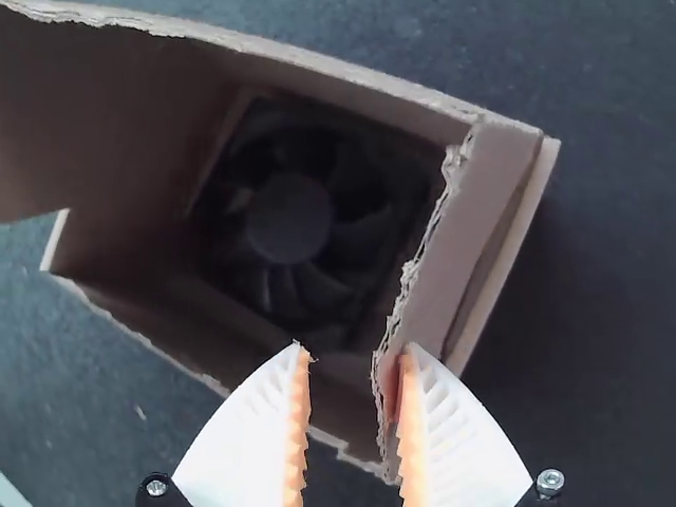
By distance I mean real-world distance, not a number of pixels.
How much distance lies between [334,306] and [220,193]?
0.08 m

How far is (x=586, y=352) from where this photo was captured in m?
0.25

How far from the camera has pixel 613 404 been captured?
241 mm

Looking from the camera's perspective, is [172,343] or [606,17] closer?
[172,343]

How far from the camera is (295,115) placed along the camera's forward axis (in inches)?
10.40

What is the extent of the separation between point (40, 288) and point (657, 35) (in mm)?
406

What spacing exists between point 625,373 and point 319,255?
155mm

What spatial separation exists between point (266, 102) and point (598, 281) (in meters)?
0.18

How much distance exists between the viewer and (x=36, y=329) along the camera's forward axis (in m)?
0.33

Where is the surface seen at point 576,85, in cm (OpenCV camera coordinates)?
(11.7, -9.3, 26.3)

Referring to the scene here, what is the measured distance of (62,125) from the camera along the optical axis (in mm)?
190

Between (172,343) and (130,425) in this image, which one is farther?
(130,425)

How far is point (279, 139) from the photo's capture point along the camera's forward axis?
0.869ft

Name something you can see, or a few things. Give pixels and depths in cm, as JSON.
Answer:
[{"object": "box", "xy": [117, 126], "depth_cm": 21.9}]

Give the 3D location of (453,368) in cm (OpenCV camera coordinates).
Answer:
(3.3, 3.2, 17.6)

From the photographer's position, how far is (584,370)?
24.7 centimetres

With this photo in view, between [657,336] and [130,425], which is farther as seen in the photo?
[130,425]

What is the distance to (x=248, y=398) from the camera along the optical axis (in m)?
0.13
